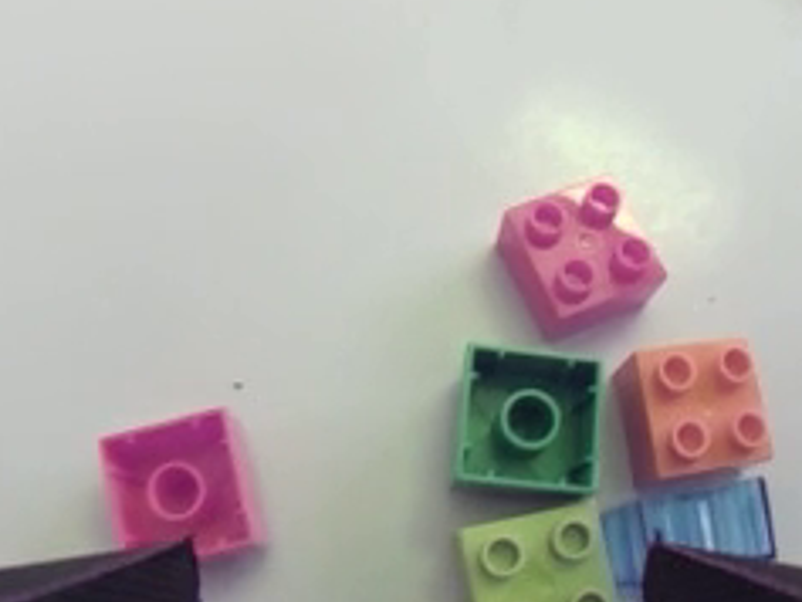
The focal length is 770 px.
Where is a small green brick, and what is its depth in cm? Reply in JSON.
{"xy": [529, 556], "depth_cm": 16.2}
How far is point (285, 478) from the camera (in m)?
0.185
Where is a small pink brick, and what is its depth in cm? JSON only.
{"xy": [174, 465], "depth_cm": 16.3}
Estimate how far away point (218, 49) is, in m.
0.219
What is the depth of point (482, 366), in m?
0.176
